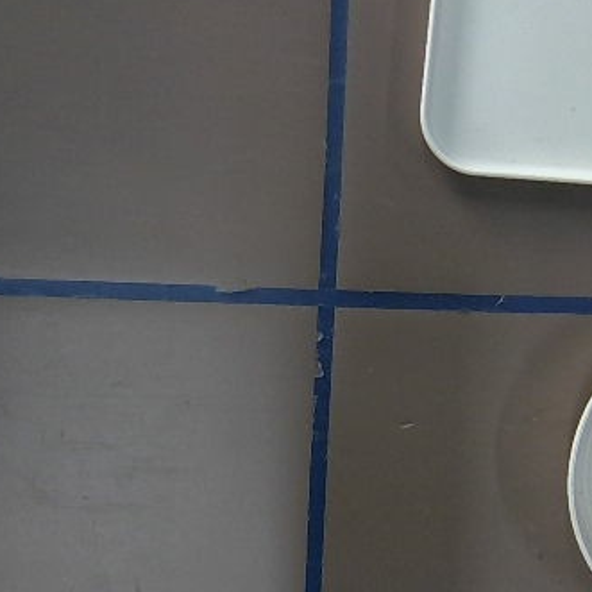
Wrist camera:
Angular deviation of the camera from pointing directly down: 4 degrees
